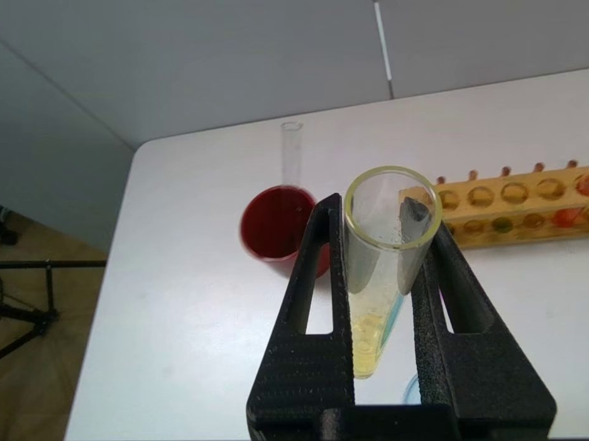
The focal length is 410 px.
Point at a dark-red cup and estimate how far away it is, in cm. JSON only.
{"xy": [278, 209], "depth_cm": 44.0}
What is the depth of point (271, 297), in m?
0.467
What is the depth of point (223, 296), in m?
0.482
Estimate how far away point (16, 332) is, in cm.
150.2
